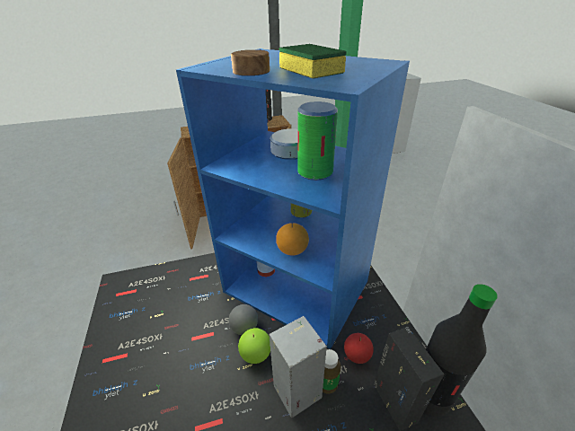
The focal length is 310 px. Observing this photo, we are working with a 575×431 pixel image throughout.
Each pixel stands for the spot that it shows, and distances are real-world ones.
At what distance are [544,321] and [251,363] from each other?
74.2 centimetres

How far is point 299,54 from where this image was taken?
1.462 feet

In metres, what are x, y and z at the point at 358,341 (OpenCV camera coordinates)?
(0.145, 0.259, 0.645)

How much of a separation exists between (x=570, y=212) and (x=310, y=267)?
59.1 cm

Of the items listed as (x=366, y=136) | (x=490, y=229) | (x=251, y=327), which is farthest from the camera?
(x=490, y=229)

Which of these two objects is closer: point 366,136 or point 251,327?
point 366,136

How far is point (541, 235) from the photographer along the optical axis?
0.77 meters

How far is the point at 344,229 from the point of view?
495mm

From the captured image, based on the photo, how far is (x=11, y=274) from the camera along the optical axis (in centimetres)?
197.7

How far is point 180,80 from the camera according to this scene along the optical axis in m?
0.51

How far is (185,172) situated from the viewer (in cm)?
207.7

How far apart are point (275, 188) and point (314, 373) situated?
0.33m

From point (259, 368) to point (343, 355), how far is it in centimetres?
18.3

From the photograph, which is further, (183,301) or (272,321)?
(183,301)

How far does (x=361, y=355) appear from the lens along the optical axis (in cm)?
63.3

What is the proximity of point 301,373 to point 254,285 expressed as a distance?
0.35 meters

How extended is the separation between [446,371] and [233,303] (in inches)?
19.41

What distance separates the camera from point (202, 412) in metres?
0.59

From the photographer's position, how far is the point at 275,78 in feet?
1.47

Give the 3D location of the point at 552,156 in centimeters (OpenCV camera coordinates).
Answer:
(59.8, -13.3, 71.0)

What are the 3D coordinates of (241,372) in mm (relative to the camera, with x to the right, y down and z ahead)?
(-96, 327, 654)

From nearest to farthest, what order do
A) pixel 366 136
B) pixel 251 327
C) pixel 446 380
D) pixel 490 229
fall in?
1. pixel 366 136
2. pixel 446 380
3. pixel 251 327
4. pixel 490 229

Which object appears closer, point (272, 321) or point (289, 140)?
point (289, 140)
